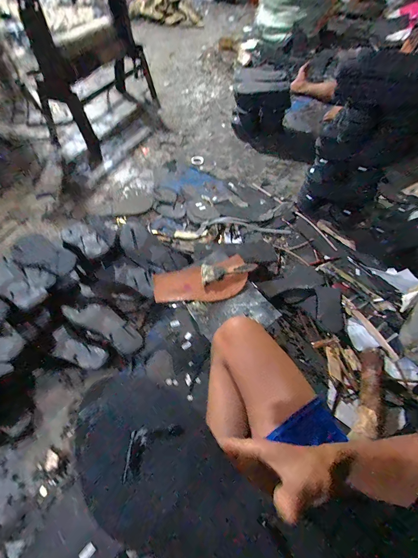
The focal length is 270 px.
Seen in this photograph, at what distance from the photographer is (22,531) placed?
51.4cm

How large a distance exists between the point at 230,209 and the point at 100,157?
2.195ft

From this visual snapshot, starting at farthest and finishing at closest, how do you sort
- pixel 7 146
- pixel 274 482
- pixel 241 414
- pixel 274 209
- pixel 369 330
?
pixel 7 146 → pixel 274 209 → pixel 369 330 → pixel 241 414 → pixel 274 482

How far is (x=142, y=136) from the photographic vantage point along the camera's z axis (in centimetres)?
132.4

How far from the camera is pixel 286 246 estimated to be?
935 millimetres

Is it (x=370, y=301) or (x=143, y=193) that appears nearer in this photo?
(x=370, y=301)

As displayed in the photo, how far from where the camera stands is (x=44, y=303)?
699mm

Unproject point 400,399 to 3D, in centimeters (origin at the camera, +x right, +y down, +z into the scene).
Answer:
(44.0, 27.7, 62.8)

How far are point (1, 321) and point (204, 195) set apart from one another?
31.09 inches

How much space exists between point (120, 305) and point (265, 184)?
775 mm

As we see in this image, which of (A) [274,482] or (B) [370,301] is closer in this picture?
(A) [274,482]

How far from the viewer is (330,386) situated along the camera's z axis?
2.142ft

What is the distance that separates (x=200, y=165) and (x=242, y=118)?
36.7 centimetres

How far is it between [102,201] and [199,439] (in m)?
0.889

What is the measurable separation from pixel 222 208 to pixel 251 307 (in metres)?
0.522

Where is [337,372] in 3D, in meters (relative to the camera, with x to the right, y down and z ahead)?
(0.316, 0.229, 0.669)

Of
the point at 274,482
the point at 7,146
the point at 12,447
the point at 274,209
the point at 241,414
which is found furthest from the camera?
the point at 7,146

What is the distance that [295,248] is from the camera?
0.922 metres

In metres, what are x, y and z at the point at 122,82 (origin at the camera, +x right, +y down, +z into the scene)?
(-0.503, -1.136, 1.575)

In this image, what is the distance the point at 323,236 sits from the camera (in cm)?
96.3

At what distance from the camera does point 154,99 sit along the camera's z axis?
1.613 meters

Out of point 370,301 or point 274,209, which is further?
point 274,209

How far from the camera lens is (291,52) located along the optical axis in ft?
7.356
